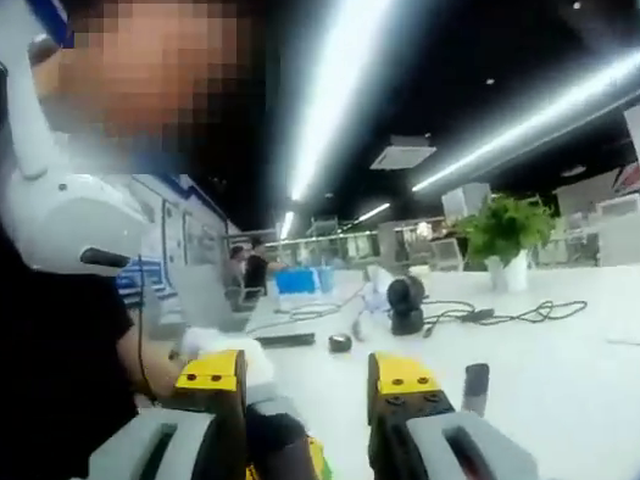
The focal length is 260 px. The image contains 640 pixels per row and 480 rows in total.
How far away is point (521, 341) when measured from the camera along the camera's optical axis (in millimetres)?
322

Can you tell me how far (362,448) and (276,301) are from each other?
3.617 ft

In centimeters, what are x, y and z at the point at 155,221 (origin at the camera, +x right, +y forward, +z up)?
(-171.4, 229.3, 18.4)

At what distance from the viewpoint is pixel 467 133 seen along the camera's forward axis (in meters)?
3.12

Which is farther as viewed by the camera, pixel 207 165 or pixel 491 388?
pixel 207 165

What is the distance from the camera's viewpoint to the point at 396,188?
16.870ft

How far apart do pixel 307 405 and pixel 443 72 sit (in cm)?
289.0

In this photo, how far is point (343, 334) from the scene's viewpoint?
53.4 cm

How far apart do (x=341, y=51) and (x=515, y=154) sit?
3.62 metres

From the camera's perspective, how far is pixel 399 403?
0.07 meters

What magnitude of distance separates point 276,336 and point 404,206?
4.88 metres

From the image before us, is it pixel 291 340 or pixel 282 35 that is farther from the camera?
pixel 282 35

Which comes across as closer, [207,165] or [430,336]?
[430,336]

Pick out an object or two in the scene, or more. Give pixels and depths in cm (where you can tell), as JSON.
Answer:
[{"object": "potted plant", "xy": [506, 235], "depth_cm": 62.1}, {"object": "dark cap", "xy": [284, 467]}, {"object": "black cable", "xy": [478, 316]}]

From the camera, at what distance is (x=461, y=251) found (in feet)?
10.16

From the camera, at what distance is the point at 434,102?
2541 mm

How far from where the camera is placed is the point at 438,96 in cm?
242.2

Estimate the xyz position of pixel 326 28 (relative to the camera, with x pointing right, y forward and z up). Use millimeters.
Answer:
(53, 1502, 1635)
